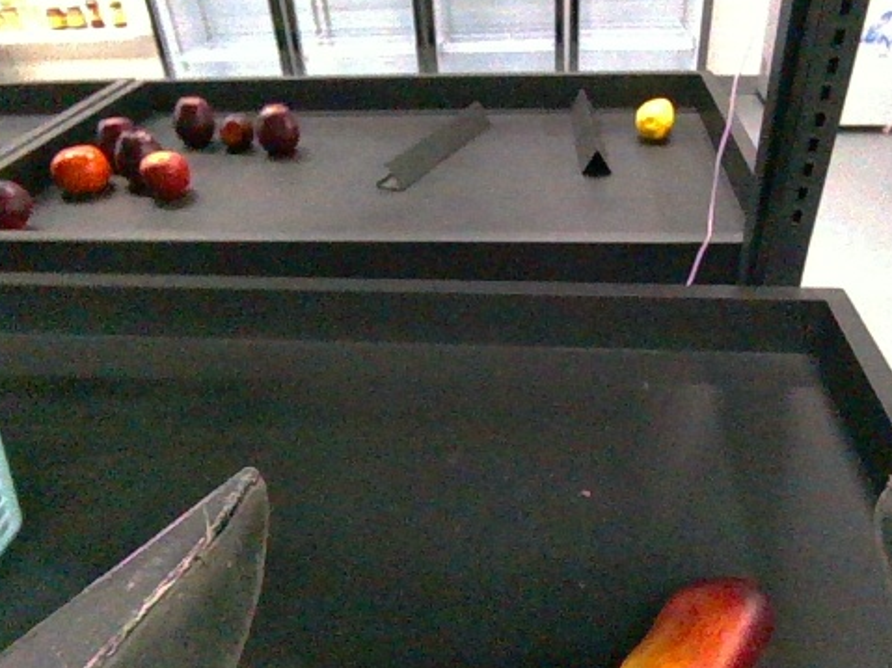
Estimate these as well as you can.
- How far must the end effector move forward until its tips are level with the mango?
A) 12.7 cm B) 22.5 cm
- B
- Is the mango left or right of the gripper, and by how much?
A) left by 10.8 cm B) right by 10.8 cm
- B
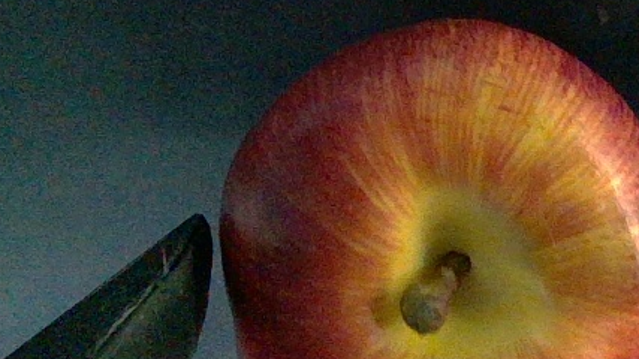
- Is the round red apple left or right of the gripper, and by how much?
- left by 0.2 cm
